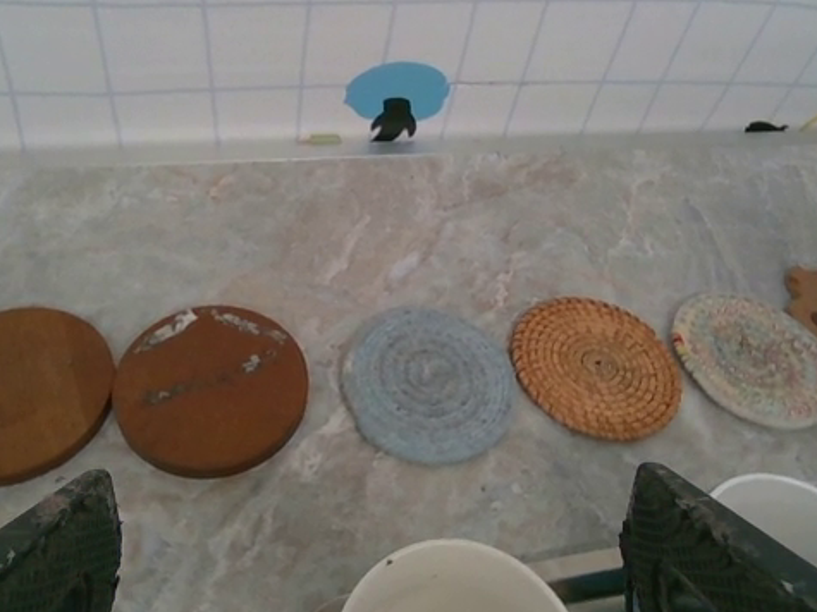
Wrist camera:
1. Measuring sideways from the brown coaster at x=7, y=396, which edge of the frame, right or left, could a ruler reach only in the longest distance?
right
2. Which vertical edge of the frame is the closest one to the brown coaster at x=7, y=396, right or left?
left
